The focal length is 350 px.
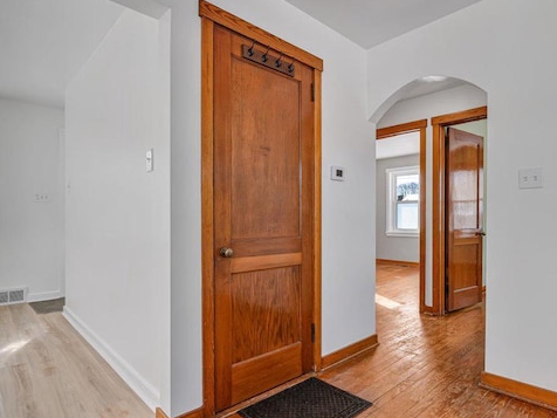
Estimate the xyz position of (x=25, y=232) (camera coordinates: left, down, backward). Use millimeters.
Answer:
(3142, 296, -4366)

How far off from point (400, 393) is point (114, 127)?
8.44 ft

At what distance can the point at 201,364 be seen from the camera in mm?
1766

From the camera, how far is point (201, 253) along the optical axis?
5.83 feet

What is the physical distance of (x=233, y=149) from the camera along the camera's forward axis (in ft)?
6.38

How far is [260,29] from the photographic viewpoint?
2.06m

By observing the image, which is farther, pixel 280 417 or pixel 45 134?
pixel 45 134

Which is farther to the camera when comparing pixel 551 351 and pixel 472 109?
pixel 472 109

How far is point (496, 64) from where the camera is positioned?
2138mm

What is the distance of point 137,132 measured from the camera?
2118 millimetres

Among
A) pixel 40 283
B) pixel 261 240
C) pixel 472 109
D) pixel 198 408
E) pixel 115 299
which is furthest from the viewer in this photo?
pixel 40 283

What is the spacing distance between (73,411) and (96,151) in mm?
1866

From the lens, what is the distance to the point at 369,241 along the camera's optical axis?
2.81 metres

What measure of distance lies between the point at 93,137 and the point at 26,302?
2.71 metres

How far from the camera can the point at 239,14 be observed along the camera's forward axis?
77.6 inches

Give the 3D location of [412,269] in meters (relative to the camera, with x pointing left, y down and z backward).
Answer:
(-2.74, 1.25, -6.97)

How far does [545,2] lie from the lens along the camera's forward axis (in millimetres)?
1954

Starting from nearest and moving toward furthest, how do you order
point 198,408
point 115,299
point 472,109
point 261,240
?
point 198,408 → point 261,240 → point 115,299 → point 472,109

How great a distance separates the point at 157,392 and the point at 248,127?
5.06 feet

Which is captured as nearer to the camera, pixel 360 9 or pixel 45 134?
pixel 360 9

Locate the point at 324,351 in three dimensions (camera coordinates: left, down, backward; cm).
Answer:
(-32, 100, -238)

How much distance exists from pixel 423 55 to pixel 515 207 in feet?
4.06

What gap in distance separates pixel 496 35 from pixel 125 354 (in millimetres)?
3106
